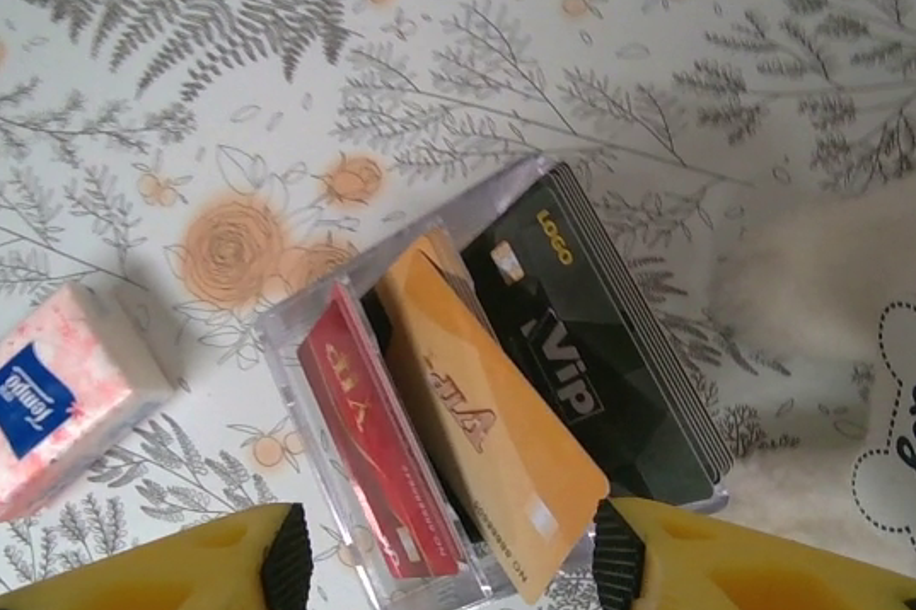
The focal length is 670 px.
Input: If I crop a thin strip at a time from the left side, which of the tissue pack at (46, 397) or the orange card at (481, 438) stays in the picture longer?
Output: the orange card
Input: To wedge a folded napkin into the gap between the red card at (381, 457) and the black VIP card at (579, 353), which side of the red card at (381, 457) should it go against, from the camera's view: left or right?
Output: right
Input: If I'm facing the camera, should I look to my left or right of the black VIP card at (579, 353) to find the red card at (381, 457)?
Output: right
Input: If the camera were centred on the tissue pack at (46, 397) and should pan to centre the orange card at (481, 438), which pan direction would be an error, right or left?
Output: left
